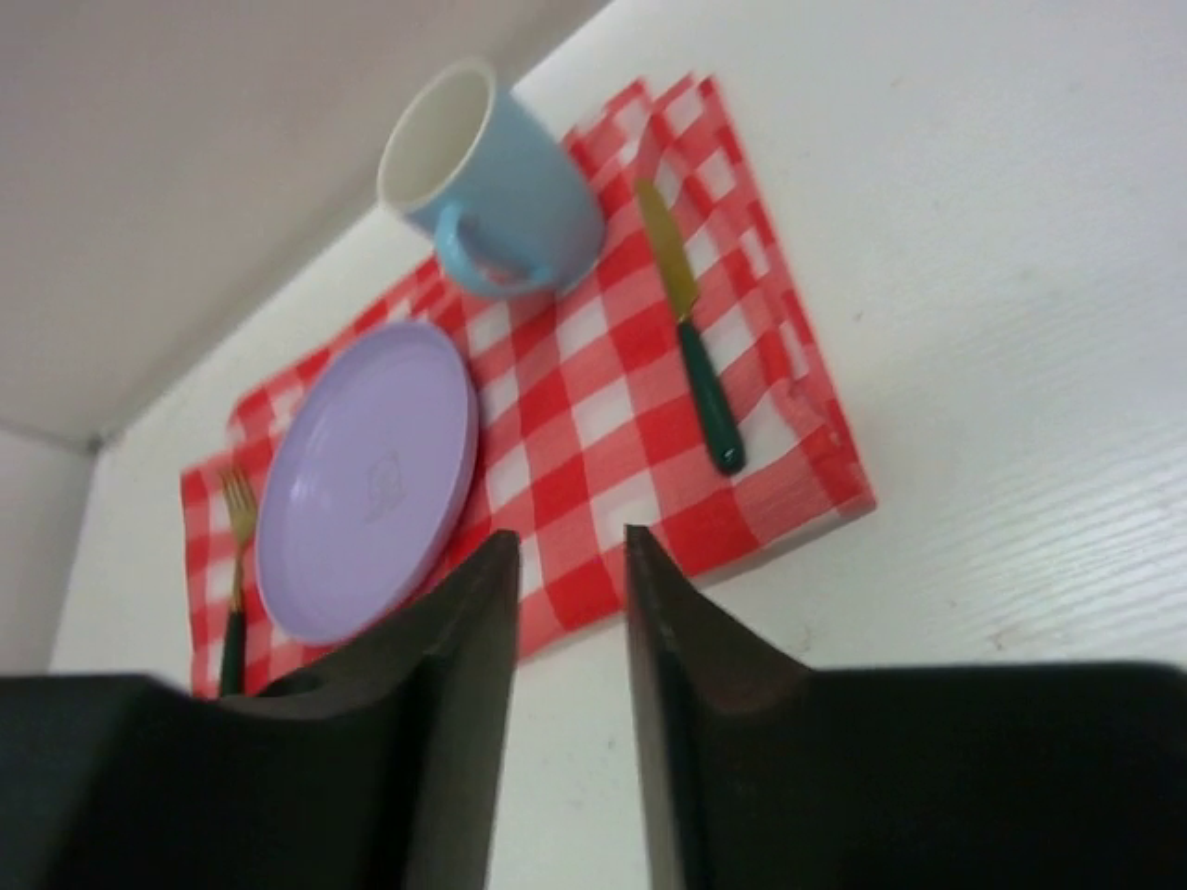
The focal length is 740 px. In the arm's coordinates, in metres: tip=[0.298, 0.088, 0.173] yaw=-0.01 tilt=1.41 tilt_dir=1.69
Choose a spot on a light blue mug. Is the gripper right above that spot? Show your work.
Light blue mug: at (472, 167)
Where the gripper would land: (852, 665)
Error right in the image: about -0.092 m
Error up in the image: about 0.210 m
Image right, in the arm's axes = (cos(yaw), sin(yaw)) = (cos(-0.01), sin(-0.01)) = (1.000, -0.010)
Image up, in the arm's axes = (-sin(yaw), cos(yaw)) = (0.010, 1.000)
Move = error right * image right + error up * image up = -0.092 * (1.000, -0.010) + 0.210 * (0.010, 1.000) = (-0.090, 0.211) m
Target = tip + move = (0.298, 0.088) + (-0.090, 0.211) = (0.208, 0.299) m
Length of the move = sqrt((-0.090)^2 + 0.211^2) = 0.229 m
Lined up (within 0.02 m)? 0.229 >= 0.02, so no
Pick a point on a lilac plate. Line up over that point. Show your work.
Lilac plate: at (373, 468)
Where the gripper would land: (852, 665)
Error right in the image: about -0.271 m
Error up in the image: about 0.153 m
Image right, in the arm's axes = (cos(yaw), sin(yaw)) = (cos(-0.01), sin(-0.01)) = (1.000, -0.010)
Image up, in the arm's axes = (-sin(yaw), cos(yaw)) = (0.010, 1.000)
Move = error right * image right + error up * image up = -0.271 * (1.000, -0.010) + 0.153 * (0.010, 1.000) = (-0.269, 0.156) m
Target = tip + move = (0.298, 0.088) + (-0.269, 0.156) = (0.029, 0.244) m
Length of the move = sqrt((-0.269)^2 + 0.156^2) = 0.311 m
Lined up to begin with (within 0.02 m)? 0.311 >= 0.02, so no
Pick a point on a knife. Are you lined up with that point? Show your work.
Knife: at (718, 427)
Where the gripper would land: (852, 665)
Error right in the image: about -0.027 m
Error up in the image: about 0.092 m
Image right, in the arm's axes = (cos(yaw), sin(yaw)) = (cos(-0.01), sin(-0.01)) = (1.000, -0.010)
Image up, in the arm's axes = (-sin(yaw), cos(yaw)) = (0.010, 1.000)
Move = error right * image right + error up * image up = -0.027 * (1.000, -0.010) + 0.092 * (0.010, 1.000) = (-0.026, 0.092) m
Target = tip + move = (0.298, 0.088) + (-0.026, 0.092) = (0.272, 0.180) m
Length of the move = sqrt((-0.026)^2 + 0.092^2) = 0.096 m
Lined up (within 0.02 m)? 0.096 >= 0.02, so no
